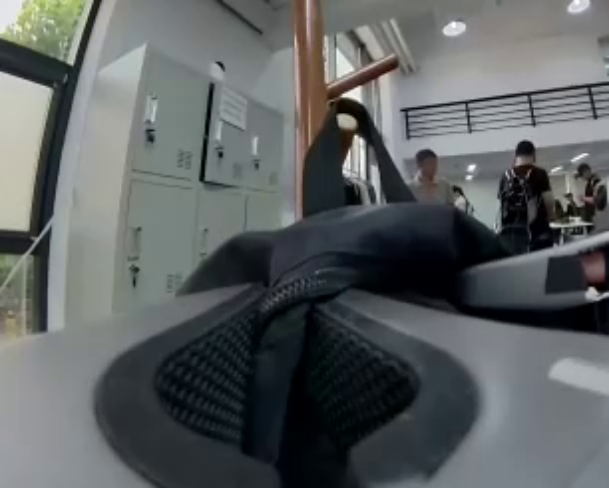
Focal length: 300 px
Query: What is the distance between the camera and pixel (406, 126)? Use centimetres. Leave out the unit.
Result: 704.1
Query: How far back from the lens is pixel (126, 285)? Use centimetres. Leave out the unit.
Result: 89.3
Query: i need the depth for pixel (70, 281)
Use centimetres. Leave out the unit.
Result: 103.1
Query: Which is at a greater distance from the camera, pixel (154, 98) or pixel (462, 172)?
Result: pixel (462, 172)
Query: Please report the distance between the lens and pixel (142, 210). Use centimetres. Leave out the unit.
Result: 89.5
